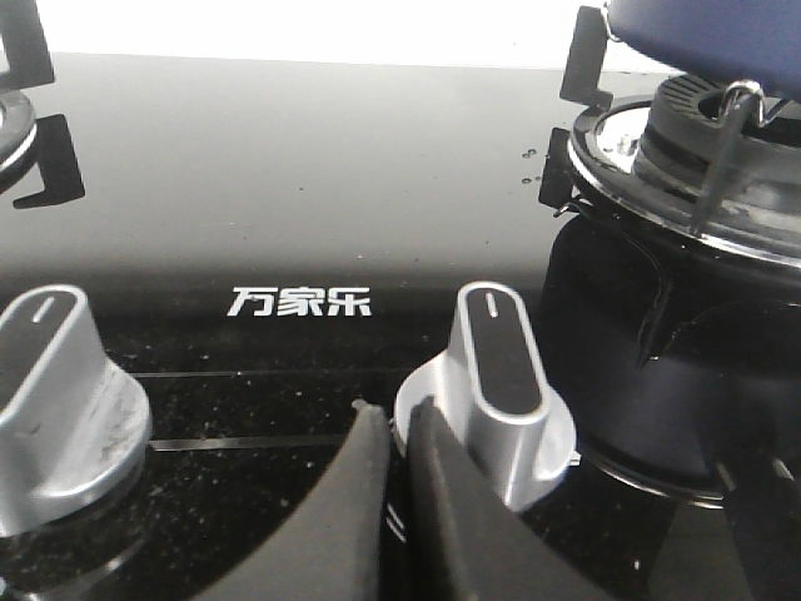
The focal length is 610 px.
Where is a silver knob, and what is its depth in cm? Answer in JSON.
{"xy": [73, 412], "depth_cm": 13.2}
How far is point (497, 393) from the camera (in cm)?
12.6
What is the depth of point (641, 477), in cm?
15.4
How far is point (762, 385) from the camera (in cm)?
18.4
